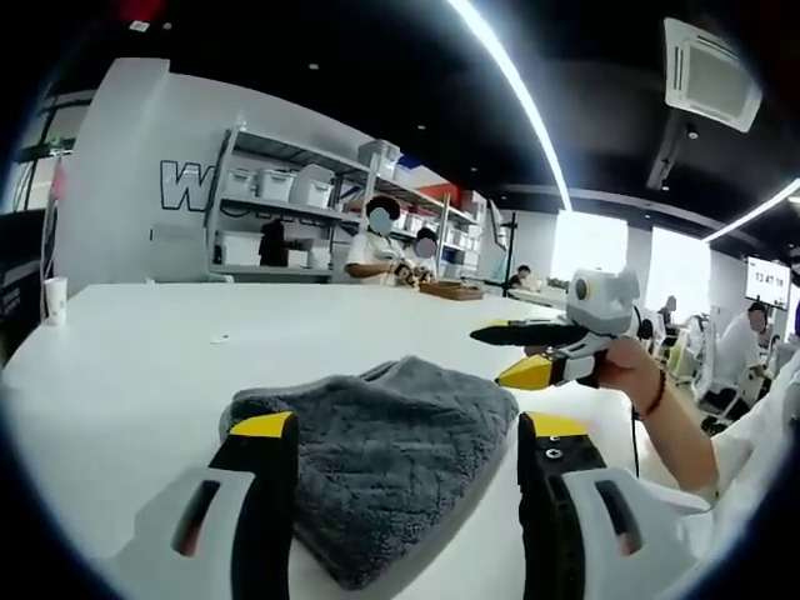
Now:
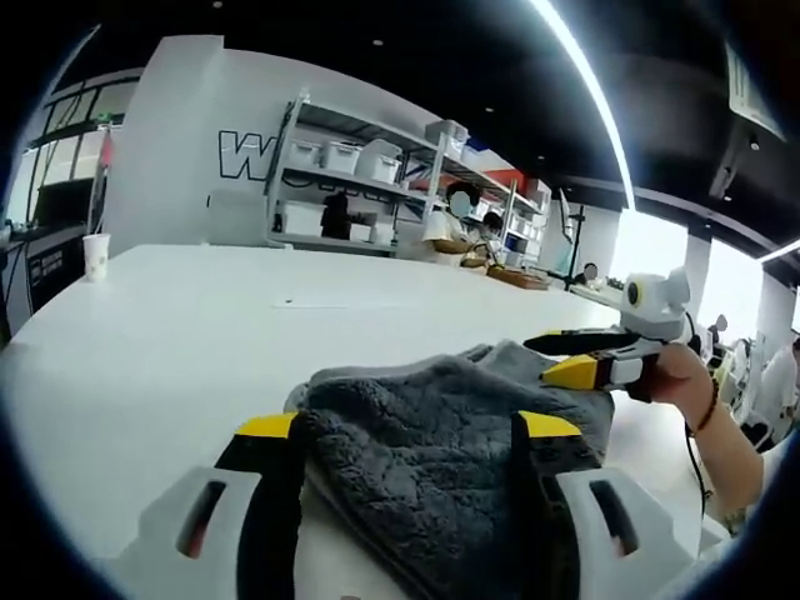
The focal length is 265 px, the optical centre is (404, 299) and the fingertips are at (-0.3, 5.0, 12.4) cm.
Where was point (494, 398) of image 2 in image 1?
[375, 406]
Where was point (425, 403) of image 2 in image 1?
[319, 412]
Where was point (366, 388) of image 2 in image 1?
[269, 402]
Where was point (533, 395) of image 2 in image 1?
[410, 402]
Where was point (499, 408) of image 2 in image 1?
[380, 414]
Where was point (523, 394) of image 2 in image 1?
[400, 402]
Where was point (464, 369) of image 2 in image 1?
[352, 385]
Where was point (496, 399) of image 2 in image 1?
[378, 407]
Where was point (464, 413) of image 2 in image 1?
[350, 419]
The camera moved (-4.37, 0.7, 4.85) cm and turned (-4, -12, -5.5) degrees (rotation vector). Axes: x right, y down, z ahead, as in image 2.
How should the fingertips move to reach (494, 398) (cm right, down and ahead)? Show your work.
Match in image 1: (375, 406)
Lens distortion: too large to triangulate
Depth by eye ≈ 15.3 cm
Right of the camera ≈ 5.7 cm
Down from the camera ≈ 6.2 cm
Offset = (right, down, depth) - fingertips = (5.7, 6.2, 15.3) - (-0.3, 5.0, 12.4) = (6.0, 1.2, 2.9) cm
Between the fingers? no
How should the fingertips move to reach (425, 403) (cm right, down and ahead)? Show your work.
Match in image 1: (319, 412)
Lens distortion: too large to triangulate
Depth by eye ≈ 14.1 cm
Right of the camera ≈ 1.2 cm
Down from the camera ≈ 5.8 cm
Offset = (right, down, depth) - fingertips = (1.2, 5.8, 14.1) - (-0.3, 5.0, 12.4) = (1.5, 0.8, 1.7) cm
Between the fingers? no
